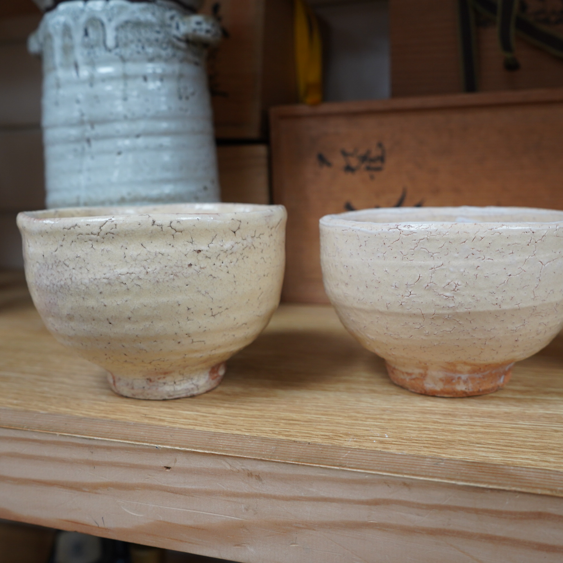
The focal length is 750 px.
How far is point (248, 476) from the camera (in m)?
0.31
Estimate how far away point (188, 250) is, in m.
0.32
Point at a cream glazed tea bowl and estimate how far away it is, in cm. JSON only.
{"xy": [455, 288], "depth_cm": 31.6}
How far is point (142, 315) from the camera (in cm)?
32.6
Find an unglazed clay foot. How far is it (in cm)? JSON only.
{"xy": [449, 380], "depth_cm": 35.3}
